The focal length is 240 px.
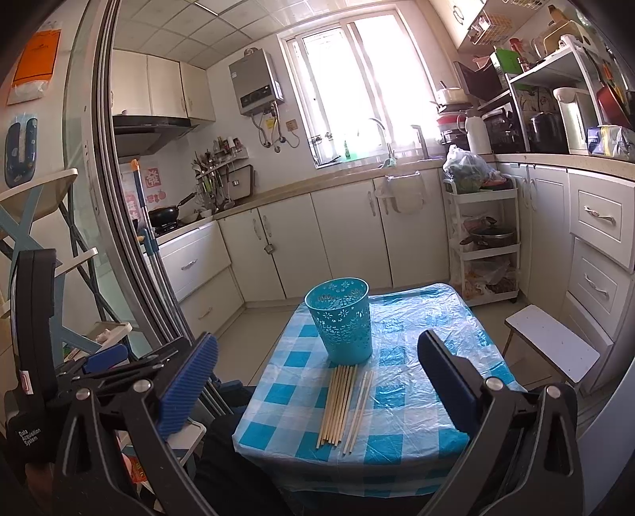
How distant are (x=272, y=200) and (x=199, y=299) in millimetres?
766

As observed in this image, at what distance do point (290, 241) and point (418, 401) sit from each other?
128.4cm

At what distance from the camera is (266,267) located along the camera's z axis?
1.641 m

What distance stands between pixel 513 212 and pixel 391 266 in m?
0.786

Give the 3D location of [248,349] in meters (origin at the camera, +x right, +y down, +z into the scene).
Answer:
(-0.411, 0.498, 1.355)

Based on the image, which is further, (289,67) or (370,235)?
(289,67)

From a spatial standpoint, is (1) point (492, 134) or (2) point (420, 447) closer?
(2) point (420, 447)

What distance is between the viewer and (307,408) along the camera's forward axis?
40.1 cm

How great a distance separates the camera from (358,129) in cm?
164.7

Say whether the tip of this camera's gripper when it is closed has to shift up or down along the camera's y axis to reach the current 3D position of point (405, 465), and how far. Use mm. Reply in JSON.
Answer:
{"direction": "down", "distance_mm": 256}

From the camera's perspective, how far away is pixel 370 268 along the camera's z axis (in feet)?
4.763

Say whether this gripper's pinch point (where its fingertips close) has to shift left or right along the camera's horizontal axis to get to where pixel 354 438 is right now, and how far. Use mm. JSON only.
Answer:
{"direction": "right", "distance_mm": 57}

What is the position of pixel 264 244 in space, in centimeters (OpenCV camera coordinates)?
(-34.8, -14.2, 157.0)

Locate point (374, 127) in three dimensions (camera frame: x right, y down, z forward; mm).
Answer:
(437, -1058, 1609)

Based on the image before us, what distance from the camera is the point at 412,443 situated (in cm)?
27.3

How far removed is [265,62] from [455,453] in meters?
2.260

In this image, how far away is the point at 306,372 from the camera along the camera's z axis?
1.648ft

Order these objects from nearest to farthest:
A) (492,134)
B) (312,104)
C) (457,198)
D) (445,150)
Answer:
(457,198) < (492,134) < (445,150) < (312,104)

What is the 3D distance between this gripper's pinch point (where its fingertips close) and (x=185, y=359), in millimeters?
72

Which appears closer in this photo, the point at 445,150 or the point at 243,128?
the point at 445,150

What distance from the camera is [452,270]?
3.994ft

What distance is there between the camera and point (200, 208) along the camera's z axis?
1967mm

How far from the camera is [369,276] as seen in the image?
4.847ft

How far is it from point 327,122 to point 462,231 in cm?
132.8

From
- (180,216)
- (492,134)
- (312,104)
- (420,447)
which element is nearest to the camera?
(420,447)

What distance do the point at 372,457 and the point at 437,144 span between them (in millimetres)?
1903

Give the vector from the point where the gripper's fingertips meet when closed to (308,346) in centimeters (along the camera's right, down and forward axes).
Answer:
(-2.4, 16.6, 45.9)
